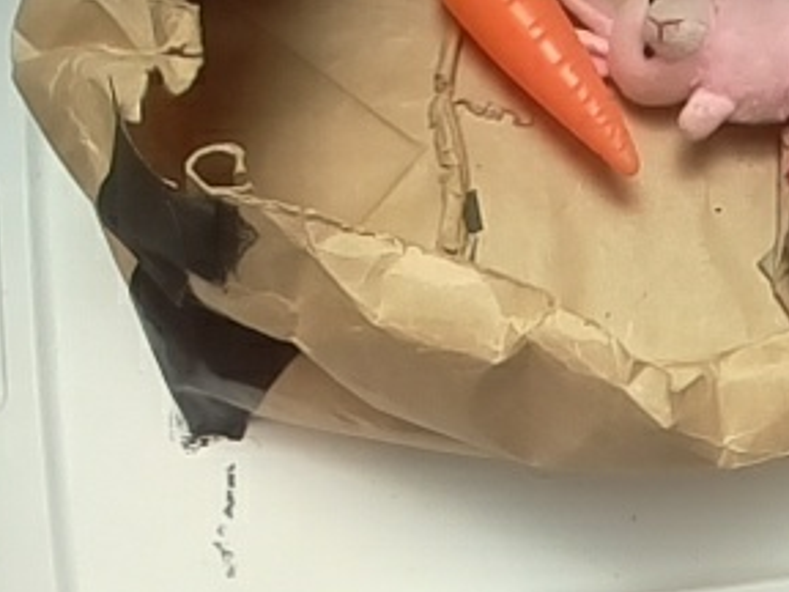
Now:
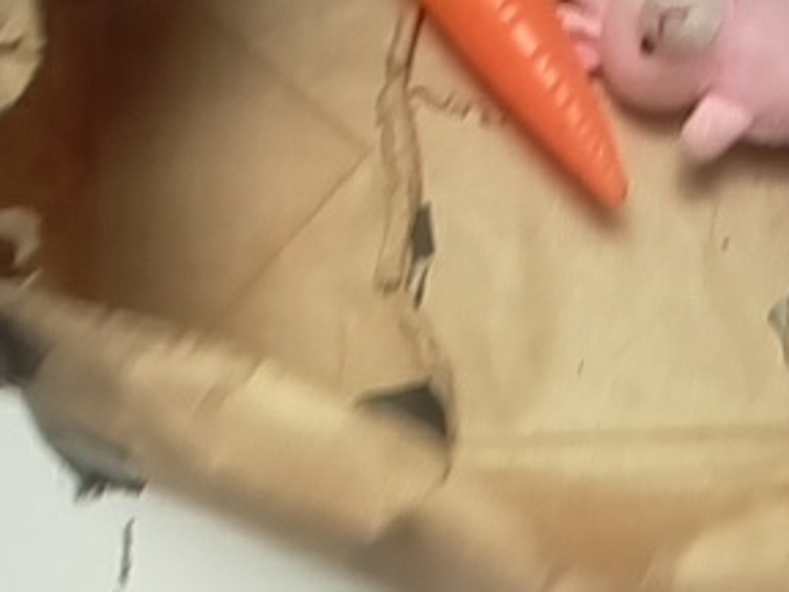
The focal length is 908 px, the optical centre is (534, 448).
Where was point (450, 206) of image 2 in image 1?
[493, 191]
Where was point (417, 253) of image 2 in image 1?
[469, 228]
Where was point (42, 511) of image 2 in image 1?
[154, 460]
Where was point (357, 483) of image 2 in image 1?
[488, 317]
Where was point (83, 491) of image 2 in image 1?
[191, 442]
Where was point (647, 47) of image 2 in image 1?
[649, 53]
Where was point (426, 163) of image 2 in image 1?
[471, 157]
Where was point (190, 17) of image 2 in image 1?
[270, 50]
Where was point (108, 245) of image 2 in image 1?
hidden
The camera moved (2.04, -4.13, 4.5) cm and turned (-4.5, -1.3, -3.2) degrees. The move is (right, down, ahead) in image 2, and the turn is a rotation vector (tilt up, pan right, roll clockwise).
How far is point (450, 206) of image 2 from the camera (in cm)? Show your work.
Match in image 1: (493, 191)
Lens distortion: small
Corrected for the turn = (493, 191) rotated by (4.5, 1.3, 3.2) degrees = (530, 111)
Shift in y = 111 − 206 = -95 px
Pixels from centre = 111 − 448 = -337 px
Depth = (focal length × move down − pixels from centre × move ahead) / shift = (908 × (-4.13) − (-337) × 4.5) / (-95) = (-3750.04 − (-1516.5)) / (-95) = -2233.54 / (-95) = 23.5 cm
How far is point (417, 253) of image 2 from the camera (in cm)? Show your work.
Match in image 1: (469, 228)
Lens distortion: small
Corrected for the turn = (469, 228) rotated by (4.5, 1.3, 3.2) degrees = (503, 148)
Shift in y = 148 − 253 = -105 px
Pixels from centre = 148 − 448 = -300 px
Depth = (focal length × move down − pixels from centre × move ahead) / shift = (908 × (-4.13) − (-300) × 4.5) / (-105) = (-3750.04 − (-1350)) / (-105) = -2400.04 / (-105) = 22.9 cm
